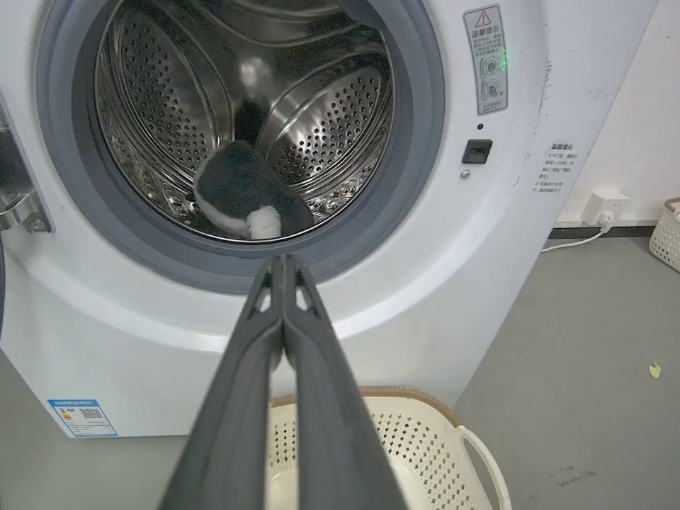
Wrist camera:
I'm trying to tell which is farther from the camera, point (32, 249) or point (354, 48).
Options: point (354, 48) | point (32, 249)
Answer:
point (354, 48)
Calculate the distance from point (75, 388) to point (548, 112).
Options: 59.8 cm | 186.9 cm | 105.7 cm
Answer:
59.8 cm
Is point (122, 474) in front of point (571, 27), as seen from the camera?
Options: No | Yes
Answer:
No
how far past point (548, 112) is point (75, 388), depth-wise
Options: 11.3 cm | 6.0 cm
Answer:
11.3 cm
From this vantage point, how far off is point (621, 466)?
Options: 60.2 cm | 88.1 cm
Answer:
60.2 cm
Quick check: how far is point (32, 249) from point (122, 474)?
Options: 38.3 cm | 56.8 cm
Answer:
38.3 cm
